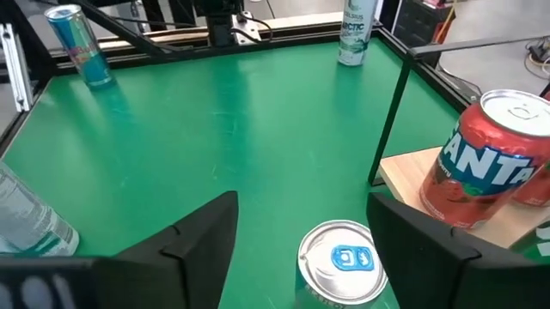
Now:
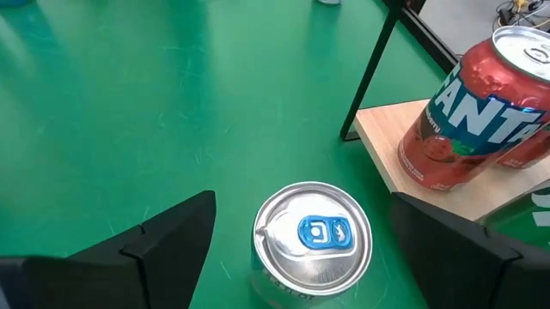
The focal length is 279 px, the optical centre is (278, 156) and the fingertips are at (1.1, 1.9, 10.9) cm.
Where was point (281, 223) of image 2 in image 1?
[318, 251]
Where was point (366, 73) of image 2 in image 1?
[385, 126]
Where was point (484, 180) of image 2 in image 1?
[506, 218]
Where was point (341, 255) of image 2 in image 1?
[365, 275]
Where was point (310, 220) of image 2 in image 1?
[340, 248]
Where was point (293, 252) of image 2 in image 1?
[328, 273]
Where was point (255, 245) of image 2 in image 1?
[299, 266]
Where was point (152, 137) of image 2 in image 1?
[207, 188]
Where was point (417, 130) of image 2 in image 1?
[433, 175]
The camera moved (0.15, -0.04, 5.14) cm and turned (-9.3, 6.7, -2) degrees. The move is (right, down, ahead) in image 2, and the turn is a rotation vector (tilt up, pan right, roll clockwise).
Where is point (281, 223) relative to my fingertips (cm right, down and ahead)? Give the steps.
Match in image 1: (318, 251)
Lens distortion: small
With the camera's turn undone = (318, 251) rotated by (9.3, -6.7, 2) degrees = (282, 203)
Disparity in y = 203 - 223 = -20 px
Pixels from centre = 203 - 156 = 47 px
Depth = (focal length * move down - pixels from centre * move ahead) / disparity = (279 * (-0.04) - 47 * 5.14) / (-20) = (-11.16 - 241.58) / (-20) = -252.74 / (-20) = 12.6 cm
Right of the camera = (x - centre x) * depth / focal length = (281 - 278) * 12.6 / 279 = 0.1 cm
Down from the camera = (y - centre y) * depth / focal length = (223 - 156) * 12.6 / 279 = 3.0 cm
From the fingertips = (right, down, depth) - fingertips = (0.1, 3.0, 12.6) - (1.1, 1.9, 10.9) = (-1.0, 1.1, 1.7) cm
Would the fingertips close on that exact spot? maybe
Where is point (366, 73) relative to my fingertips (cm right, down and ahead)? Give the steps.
Match in image 1: (385, 126)
Lens distortion: small
With the camera's turn undone = (385, 126) rotated by (9.3, -6.7, 2) degrees = (353, 84)
Disparity in x = 353 - 366 = -13 px
Pixels from centre = 353 - 278 = 75 px
Depth = (focal length * move right - pixels from centre * move ahead) / disparity = (279 * 0.15 - 75 * 5.14) / (-13) = (41.85 - 385.5) / (-13) = -343.65 / (-13) = 26.4 cm
Right of the camera = (x - centre x) * depth / focal length = (366 - 278) * 26.4 / 279 = 8.3 cm
Down from the camera = (y - centre y) * depth / focal length = (73 - 156) * 26.4 / 279 = -7.9 cm
From the fingertips = (right, down, depth) - fingertips = (8.3, -7.9, 26.4) - (1.1, 1.9, 10.9) = (7.2, -9.8, 15.5) cm
Would the fingertips close on that exact spot? no
